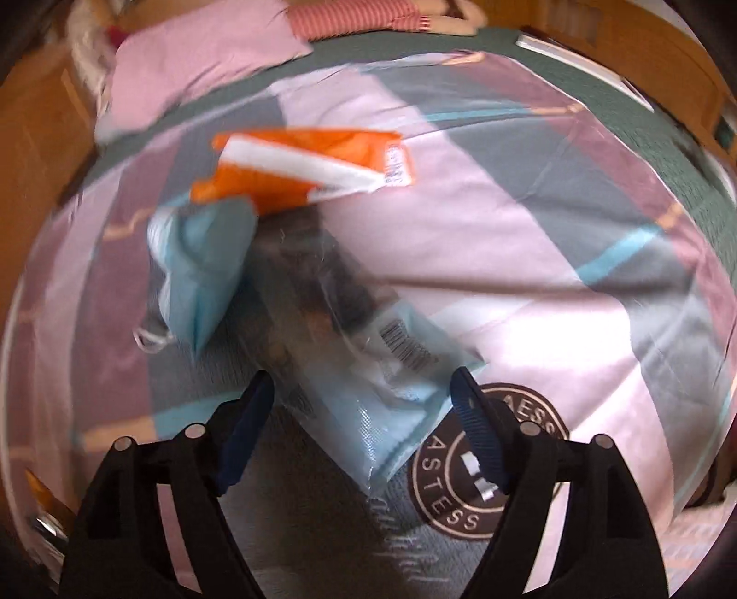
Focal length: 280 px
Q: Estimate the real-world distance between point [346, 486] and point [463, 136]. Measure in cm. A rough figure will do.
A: Approximately 27 centimeters
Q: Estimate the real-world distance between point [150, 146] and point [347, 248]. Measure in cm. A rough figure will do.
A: Approximately 43 centimeters
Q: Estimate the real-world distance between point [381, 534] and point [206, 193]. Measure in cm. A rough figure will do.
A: Approximately 21 centimeters
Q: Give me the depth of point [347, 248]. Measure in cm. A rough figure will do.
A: Approximately 16 centimeters
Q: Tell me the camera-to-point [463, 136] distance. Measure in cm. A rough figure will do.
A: Approximately 21 centimeters
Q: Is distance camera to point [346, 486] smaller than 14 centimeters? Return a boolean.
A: True
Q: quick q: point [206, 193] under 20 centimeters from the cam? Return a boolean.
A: True
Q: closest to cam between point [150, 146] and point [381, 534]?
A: Point [381, 534]
